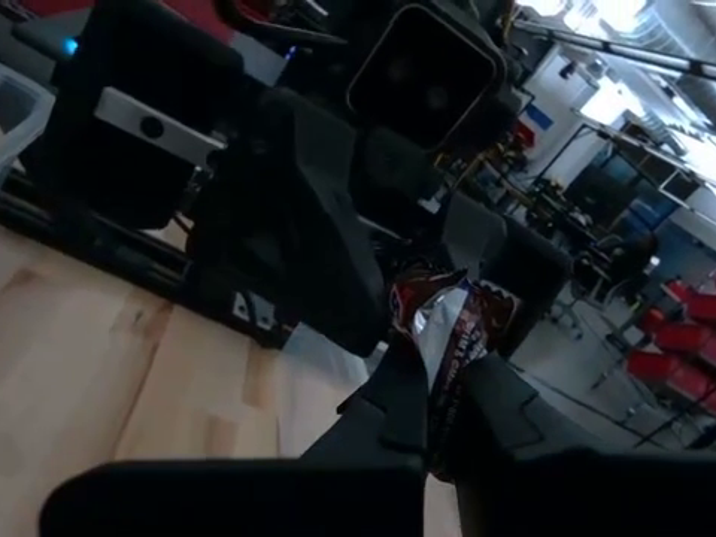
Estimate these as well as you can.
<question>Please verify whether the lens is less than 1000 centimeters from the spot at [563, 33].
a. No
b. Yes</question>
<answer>b</answer>
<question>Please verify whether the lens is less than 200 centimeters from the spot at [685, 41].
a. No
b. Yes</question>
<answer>a</answer>
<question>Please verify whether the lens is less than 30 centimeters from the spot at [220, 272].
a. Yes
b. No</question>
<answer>a</answer>
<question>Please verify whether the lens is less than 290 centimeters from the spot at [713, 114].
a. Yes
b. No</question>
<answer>b</answer>
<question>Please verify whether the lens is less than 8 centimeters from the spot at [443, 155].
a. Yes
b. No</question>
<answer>b</answer>
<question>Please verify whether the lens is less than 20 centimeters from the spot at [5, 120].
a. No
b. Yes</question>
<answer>a</answer>
